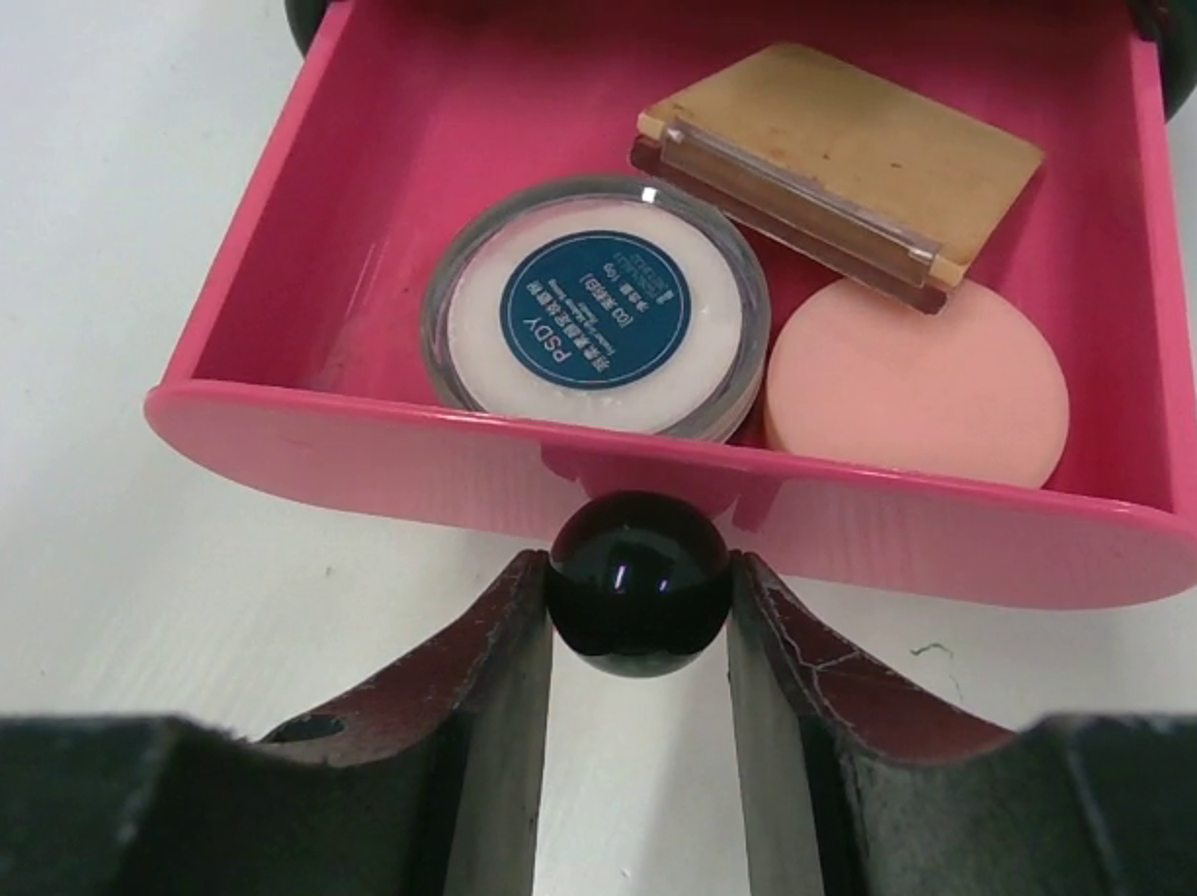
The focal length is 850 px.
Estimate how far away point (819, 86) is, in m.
0.182
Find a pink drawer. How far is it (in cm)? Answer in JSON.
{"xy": [465, 98], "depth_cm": 20.9}
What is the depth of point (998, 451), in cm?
14.8
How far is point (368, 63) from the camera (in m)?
0.186
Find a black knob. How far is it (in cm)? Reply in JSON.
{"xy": [637, 590], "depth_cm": 12.3}
